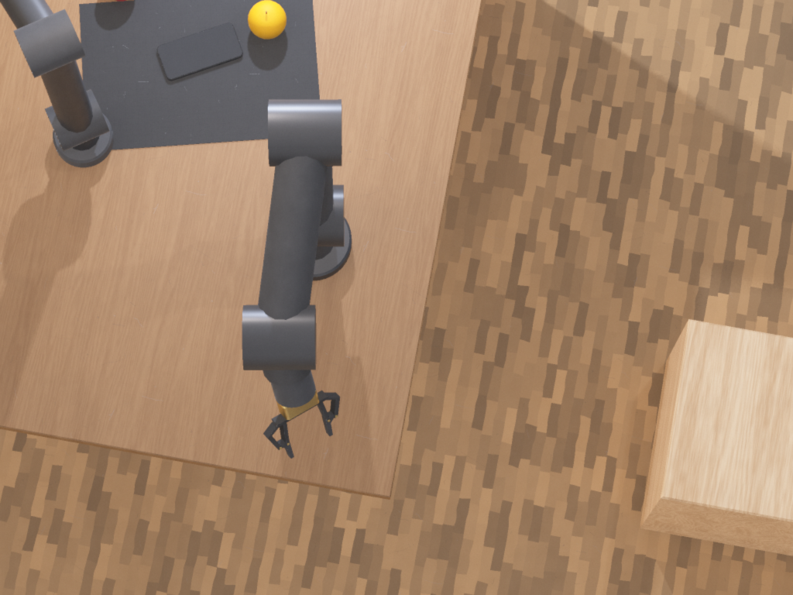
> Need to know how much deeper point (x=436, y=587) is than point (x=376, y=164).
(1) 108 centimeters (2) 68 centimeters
(2) 68 centimeters
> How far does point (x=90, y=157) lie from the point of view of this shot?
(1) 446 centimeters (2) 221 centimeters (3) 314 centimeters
(1) 446 centimeters
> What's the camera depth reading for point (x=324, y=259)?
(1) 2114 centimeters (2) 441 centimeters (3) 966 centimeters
(2) 441 centimeters
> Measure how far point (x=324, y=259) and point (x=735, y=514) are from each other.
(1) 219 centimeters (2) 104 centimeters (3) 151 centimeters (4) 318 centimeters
(2) 104 centimeters
